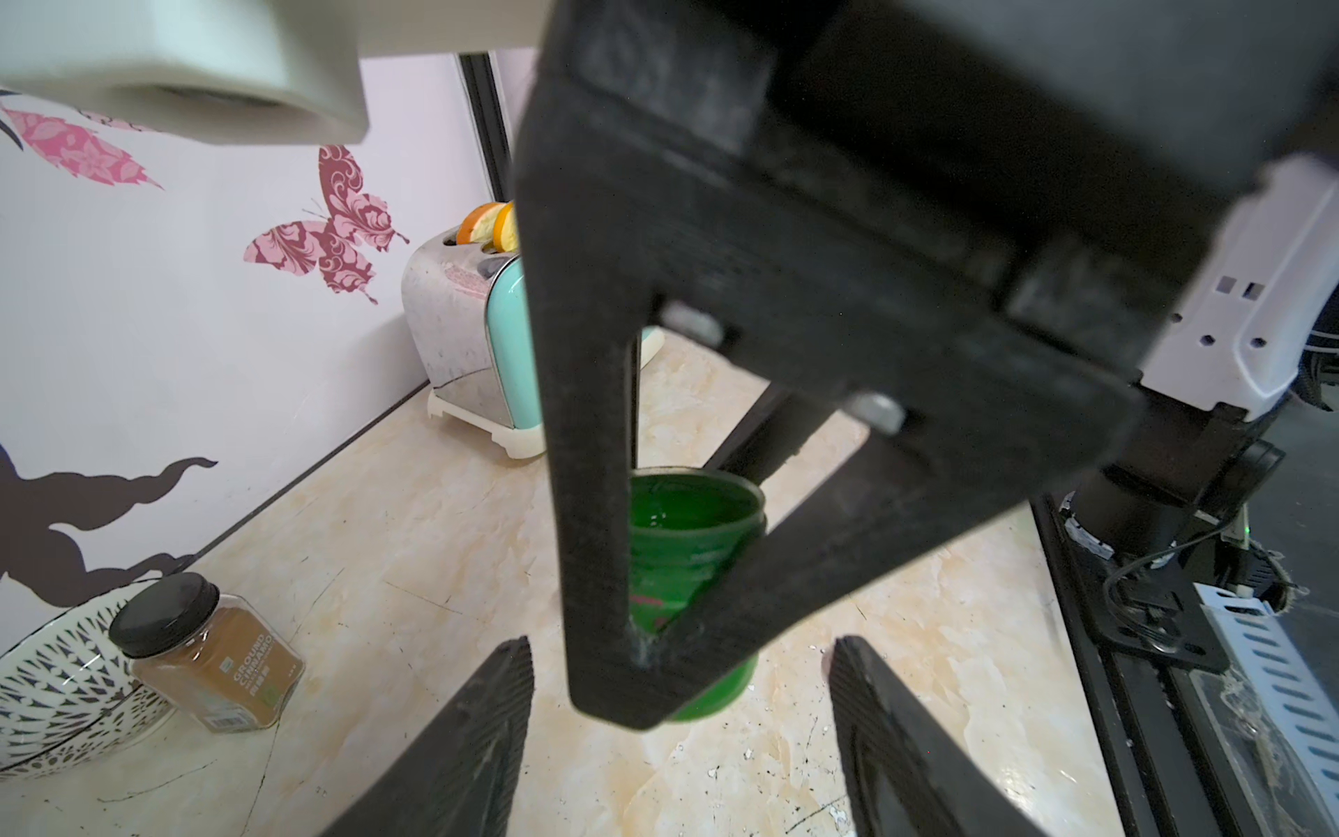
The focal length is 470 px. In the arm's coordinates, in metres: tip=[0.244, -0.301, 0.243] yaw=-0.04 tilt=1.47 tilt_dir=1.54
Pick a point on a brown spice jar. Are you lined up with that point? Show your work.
Brown spice jar: pixel (217, 653)
Spot straight below the gripper: below the picture
Gap right in the picture ≈ -0.284 m
Gap up in the picture ≈ 0.103 m
Picture right, in the arm's axes = (cos(yaw), sin(yaw)) = (cos(-0.04), sin(-0.04)) = (0.999, -0.040)
Picture up, in the arm's axes = (-sin(yaw), cos(yaw)) = (0.040, 0.999)
Move = gap right × picture right + gap up × picture up = -0.284 × (0.999, -0.040) + 0.103 × (0.040, 0.999) = (-0.280, 0.114) m
New position = tip + move = (0.244, -0.301) + (-0.280, 0.114) = (-0.036, -0.187) m
Length of the move = √((-0.280)² + 0.114²) = 0.302 m
Lined up (within 0.02 m)? 0.302 ≥ 0.02, so no
